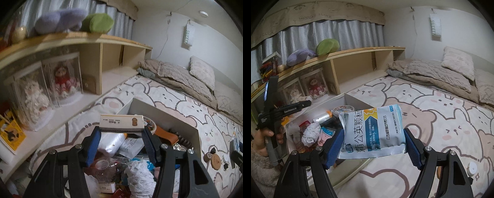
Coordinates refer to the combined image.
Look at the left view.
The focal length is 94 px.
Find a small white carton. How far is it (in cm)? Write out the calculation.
Location: (121, 124)
Opposite edges: (99, 124), (144, 124)
Span in pixels = 144 - 99 = 45 px
Actual span ≈ 5.6 cm
Distance from the camera = focal length · actual span / span in pixels = 94 · 5.6 / 45 = 11.7 cm
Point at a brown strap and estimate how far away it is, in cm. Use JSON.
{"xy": [165, 135], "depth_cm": 22.4}
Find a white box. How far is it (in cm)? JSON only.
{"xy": [164, 112], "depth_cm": 27.2}
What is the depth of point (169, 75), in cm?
73.2
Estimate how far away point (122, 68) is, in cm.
93.5
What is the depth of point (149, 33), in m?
0.954
